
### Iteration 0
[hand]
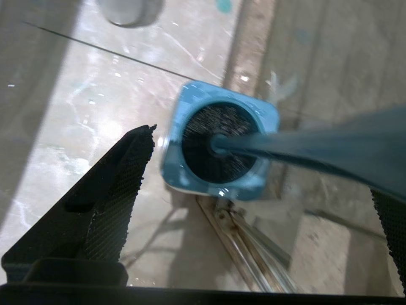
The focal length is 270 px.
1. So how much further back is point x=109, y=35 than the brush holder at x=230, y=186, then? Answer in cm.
It's 14.2 cm deeper.
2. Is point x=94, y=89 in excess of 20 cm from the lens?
Yes.
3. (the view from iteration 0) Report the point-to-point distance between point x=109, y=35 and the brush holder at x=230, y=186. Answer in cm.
Estimated: 28.9 cm.

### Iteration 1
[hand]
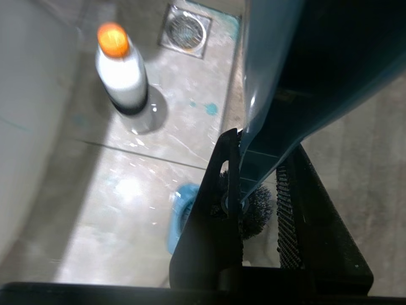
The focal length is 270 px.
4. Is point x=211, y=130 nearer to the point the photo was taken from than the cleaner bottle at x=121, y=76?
No.
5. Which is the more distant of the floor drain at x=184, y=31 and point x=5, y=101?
The floor drain at x=184, y=31 is the more distant one.
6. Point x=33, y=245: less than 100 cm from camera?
Yes.
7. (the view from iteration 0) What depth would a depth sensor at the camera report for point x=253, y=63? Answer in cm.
I'd say 38.5 cm.
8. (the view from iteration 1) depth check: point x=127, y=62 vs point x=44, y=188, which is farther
Looks like point x=44, y=188.
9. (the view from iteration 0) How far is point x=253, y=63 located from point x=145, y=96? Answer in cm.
Roughly 16.5 cm in a straight line.
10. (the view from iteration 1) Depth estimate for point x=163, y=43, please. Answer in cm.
It's roughly 59.3 cm from the lens.
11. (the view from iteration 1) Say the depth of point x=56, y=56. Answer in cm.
It's 49.3 cm away.
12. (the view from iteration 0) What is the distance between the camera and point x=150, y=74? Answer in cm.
About 40.7 cm from the camera.
